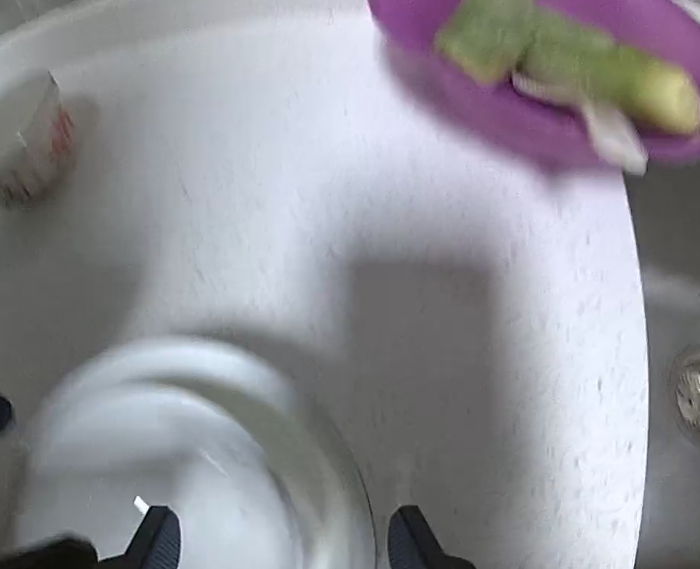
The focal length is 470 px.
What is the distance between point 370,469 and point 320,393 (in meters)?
0.036

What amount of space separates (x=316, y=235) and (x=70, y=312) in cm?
13.3

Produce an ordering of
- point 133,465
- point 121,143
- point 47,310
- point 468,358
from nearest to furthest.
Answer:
point 133,465, point 468,358, point 47,310, point 121,143

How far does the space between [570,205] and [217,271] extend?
171mm

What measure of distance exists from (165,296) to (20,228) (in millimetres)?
139

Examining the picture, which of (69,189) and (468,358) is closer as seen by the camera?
(468,358)

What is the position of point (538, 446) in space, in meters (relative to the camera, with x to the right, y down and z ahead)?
(0.075, 0.058, 0.164)

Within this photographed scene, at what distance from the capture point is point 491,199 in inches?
8.40

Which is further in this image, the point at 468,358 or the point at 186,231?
the point at 186,231

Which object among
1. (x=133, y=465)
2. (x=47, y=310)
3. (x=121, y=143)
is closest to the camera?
(x=133, y=465)

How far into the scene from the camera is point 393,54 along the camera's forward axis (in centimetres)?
26.6

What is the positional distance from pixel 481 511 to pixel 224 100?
0.256 m

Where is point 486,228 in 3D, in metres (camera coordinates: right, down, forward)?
(0.062, -0.027, 0.207)

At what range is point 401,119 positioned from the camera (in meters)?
0.240

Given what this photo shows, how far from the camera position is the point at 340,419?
17.7cm

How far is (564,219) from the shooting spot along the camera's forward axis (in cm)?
20.6

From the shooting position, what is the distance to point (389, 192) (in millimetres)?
220

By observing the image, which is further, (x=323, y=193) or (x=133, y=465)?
(x=323, y=193)

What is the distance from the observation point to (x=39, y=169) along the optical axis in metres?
0.242

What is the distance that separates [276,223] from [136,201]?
8.6cm

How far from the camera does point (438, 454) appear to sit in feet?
0.548

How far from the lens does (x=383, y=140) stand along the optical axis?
0.770 feet

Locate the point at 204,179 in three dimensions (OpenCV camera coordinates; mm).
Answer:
(-74, -58, 238)
